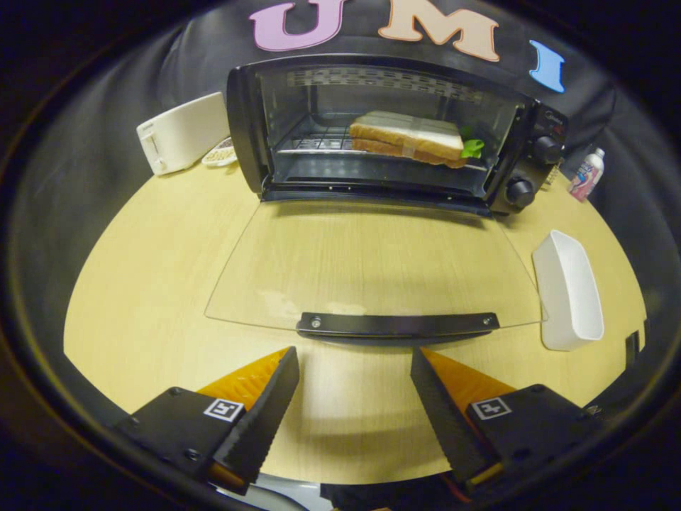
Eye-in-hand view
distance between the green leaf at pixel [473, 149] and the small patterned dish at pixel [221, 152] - 16.4 in
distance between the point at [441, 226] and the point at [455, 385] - 8.0 in
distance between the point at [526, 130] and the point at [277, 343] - 12.6 in
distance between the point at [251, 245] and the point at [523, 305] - 11.3 in
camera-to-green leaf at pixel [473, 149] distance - 7.0 in
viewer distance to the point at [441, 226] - 9.6 in
